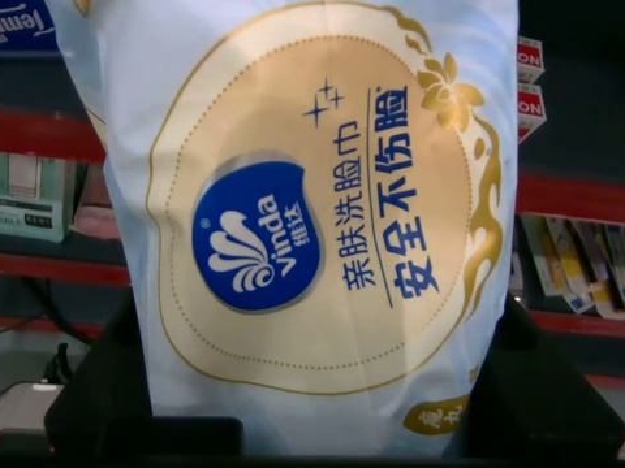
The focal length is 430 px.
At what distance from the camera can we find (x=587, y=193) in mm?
404

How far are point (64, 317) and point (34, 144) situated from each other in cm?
82.0

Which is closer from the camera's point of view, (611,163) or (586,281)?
(611,163)

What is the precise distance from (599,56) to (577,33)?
3.7 cm

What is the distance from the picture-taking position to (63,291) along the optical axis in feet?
3.336

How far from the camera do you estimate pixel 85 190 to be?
27.71 inches

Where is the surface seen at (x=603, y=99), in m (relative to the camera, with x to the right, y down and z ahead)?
(0.276, -0.129, 0.433)

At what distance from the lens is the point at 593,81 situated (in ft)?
1.440

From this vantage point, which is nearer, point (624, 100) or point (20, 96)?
point (20, 96)

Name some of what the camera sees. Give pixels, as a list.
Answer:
- bag (313,222)

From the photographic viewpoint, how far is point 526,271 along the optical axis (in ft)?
2.674

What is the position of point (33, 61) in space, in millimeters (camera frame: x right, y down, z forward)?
(-230, -143, 328)

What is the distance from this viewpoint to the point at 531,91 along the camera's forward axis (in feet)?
1.183

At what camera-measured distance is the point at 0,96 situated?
0.315 metres

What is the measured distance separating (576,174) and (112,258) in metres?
0.661

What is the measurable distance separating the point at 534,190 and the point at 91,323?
1.006 meters

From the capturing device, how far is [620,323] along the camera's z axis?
2.729 feet

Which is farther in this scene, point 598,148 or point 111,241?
point 111,241
